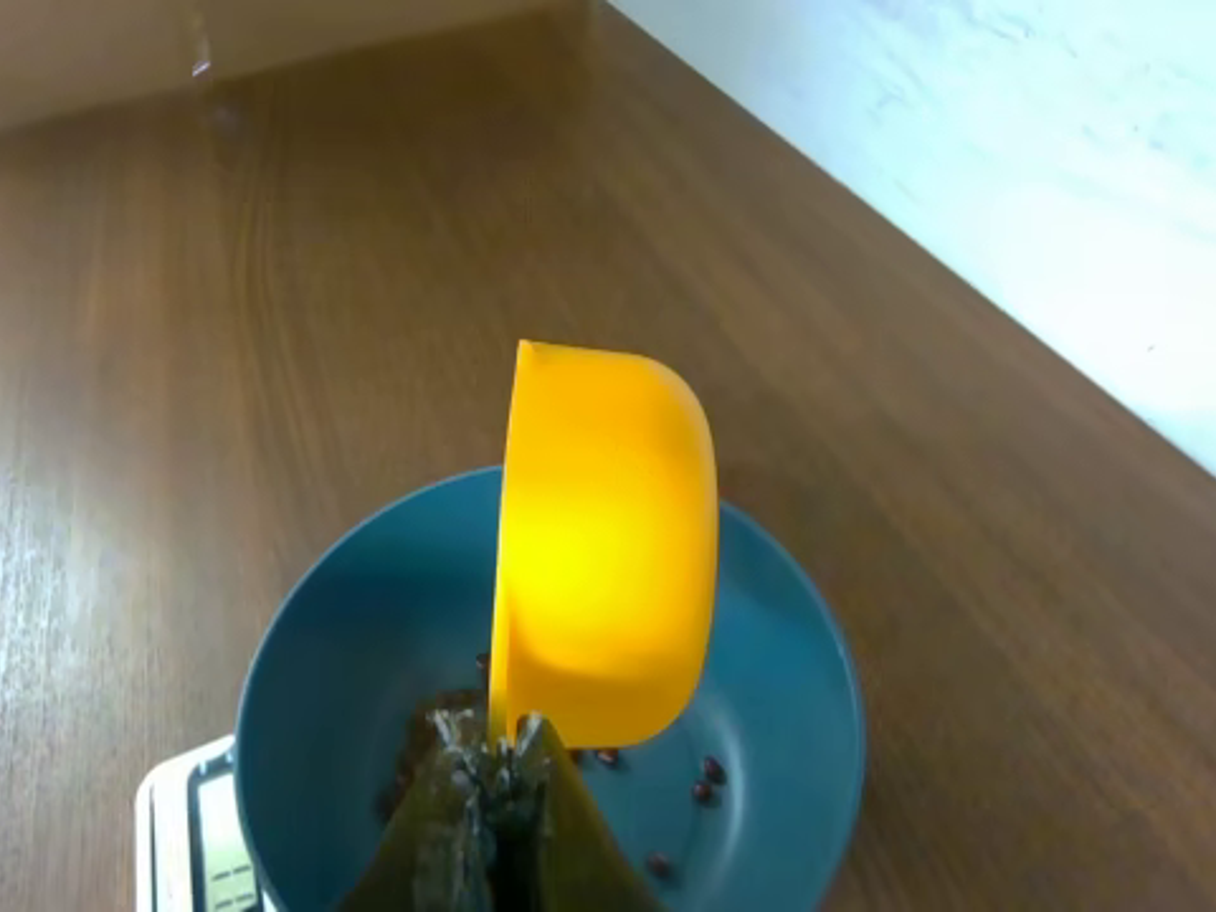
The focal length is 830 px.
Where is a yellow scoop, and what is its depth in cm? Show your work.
Location: (609, 502)
Opposite edges: (501, 540), (715, 557)
Span in the image = sqrt((715 - 501)^2 + (557 - 540)^2) = 215 px
Actual span ≈ 3.1 cm
Distance = focal length * actual span / span in the image = 830 * 3.1 / 215 = 12.0 cm
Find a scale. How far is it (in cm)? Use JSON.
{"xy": [193, 862], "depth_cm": 28.6}
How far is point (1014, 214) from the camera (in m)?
0.44
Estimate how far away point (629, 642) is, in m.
0.11
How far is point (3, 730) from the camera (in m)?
0.35
